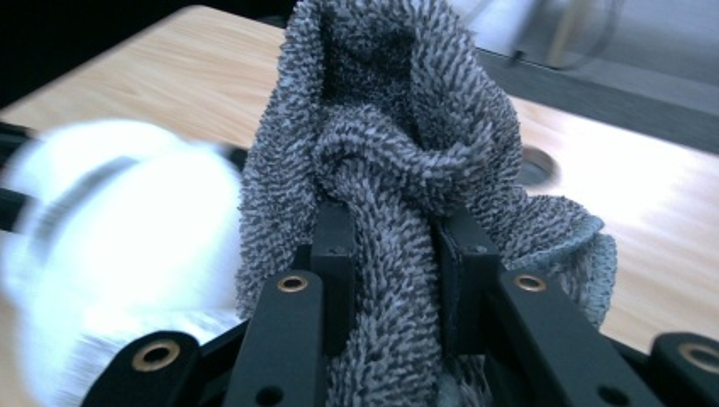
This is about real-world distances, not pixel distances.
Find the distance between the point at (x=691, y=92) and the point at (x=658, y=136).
~28.0 cm.

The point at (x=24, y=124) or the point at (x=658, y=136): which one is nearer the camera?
The point at (x=24, y=124).

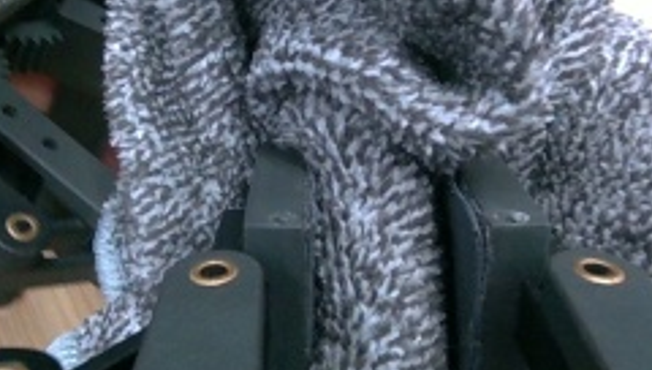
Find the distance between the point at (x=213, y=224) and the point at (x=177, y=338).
~3.1 cm.

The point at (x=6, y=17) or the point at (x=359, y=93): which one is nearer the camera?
The point at (x=359, y=93).

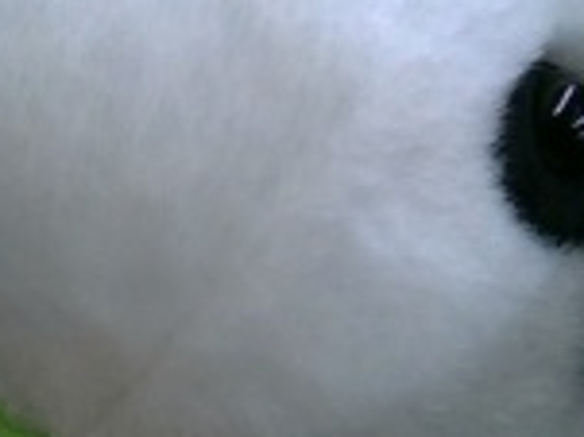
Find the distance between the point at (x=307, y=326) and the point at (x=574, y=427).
~3.3 cm.

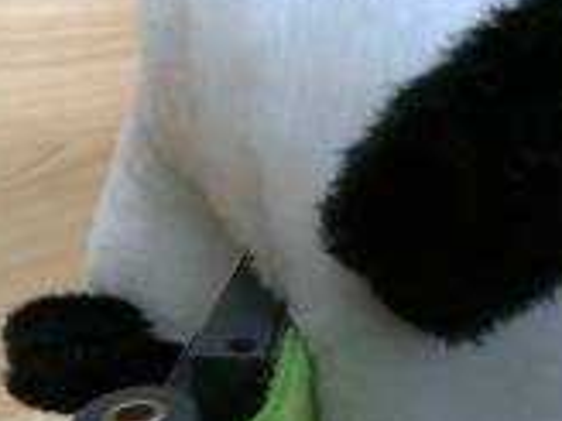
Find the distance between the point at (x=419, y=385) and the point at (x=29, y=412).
~16.2 cm.

